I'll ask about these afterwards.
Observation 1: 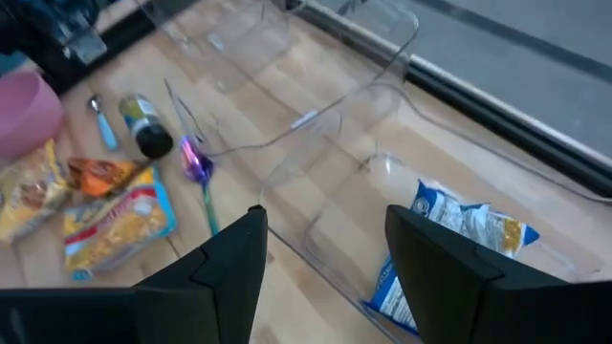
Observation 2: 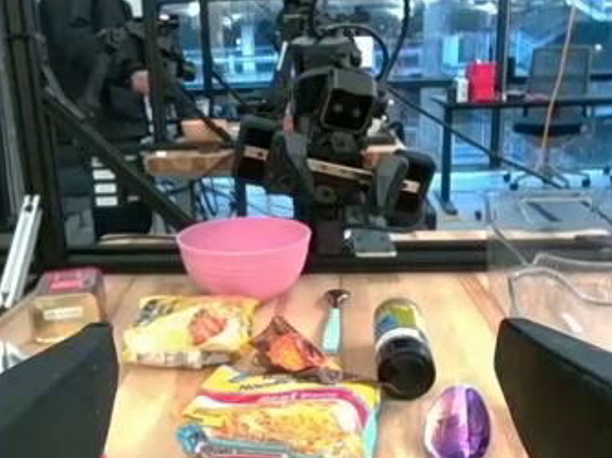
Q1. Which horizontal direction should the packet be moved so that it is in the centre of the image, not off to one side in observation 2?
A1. right

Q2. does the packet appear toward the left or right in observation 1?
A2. right

